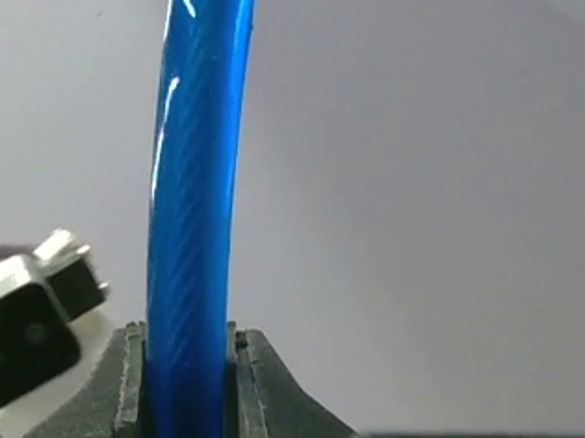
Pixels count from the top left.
depth reading for the spot at pixel x=530, y=193 (cm) ... 85
the spot at pixel x=149, y=338 distance from lens (cm) ... 12
range to the spot at pixel x=485, y=279 (cm) ... 84
the spot at pixel x=143, y=39 camera range (cm) ... 84
farther from viewpoint the spot at pixel x=69, y=309 vs the spot at pixel x=457, y=167 ... spot at pixel x=457, y=167
the spot at pixel x=281, y=51 depth (cm) ... 85
